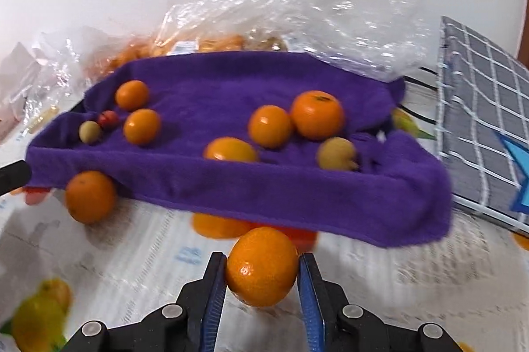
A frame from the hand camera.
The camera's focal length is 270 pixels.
How much distance lies between the grey checked cushion at (479, 104) and the large orange at (262, 260), point to point, in m? No need to be exact. Just the number.
0.28

I need the width of the large orange at (262, 260). Answer in m. No need to be exact. Just the number.
0.03

Depth reading at the grey checked cushion, in m? No need to be exact. Just the number.
0.21

Which of the oval orange fruit at (90, 193) and the large orange at (262, 260) is at the front, depth-wise?
large orange

From this vantage point, how far off is the smaller orange at (141, 127), in m? No need to be exact. Just the number.
0.21

